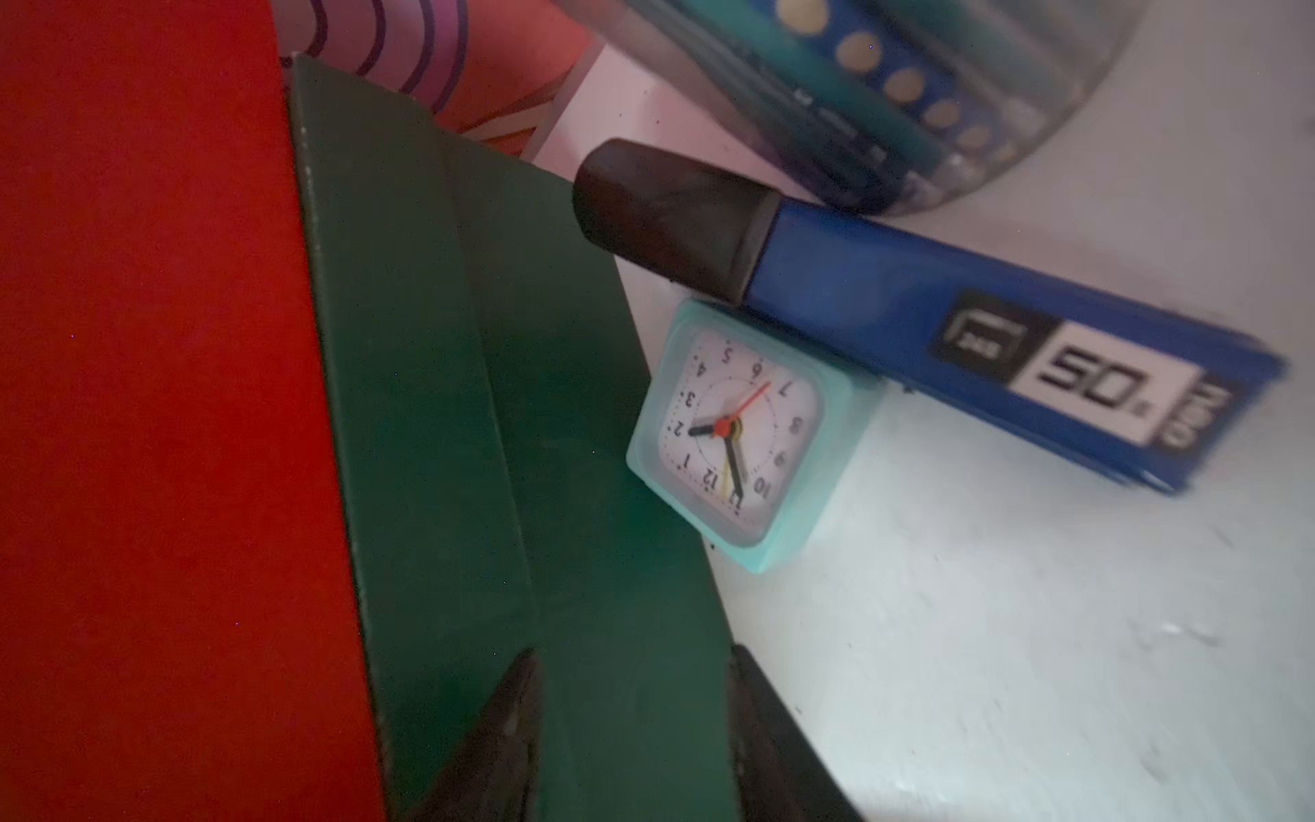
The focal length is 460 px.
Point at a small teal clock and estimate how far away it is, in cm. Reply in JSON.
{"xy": [755, 412], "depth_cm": 13.0}
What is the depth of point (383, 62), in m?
0.230
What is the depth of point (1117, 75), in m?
0.099
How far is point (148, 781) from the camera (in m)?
0.073
